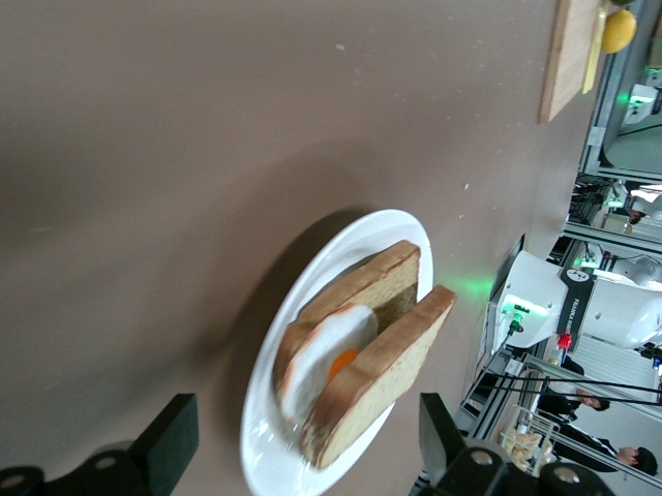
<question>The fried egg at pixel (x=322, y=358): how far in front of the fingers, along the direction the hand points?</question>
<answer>7.5 cm forward.</answer>
